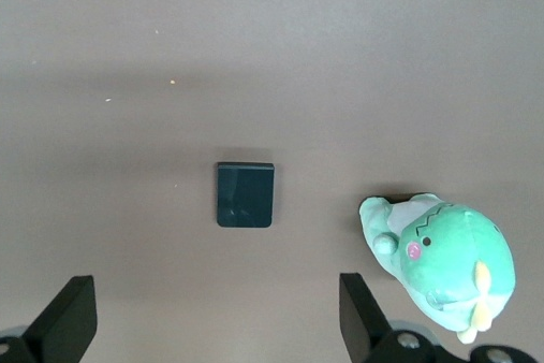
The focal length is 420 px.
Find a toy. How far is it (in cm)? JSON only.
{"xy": [449, 255], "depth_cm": 37.9}
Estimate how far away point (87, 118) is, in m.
0.517
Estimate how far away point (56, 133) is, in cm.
52.0
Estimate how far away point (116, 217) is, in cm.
54.5
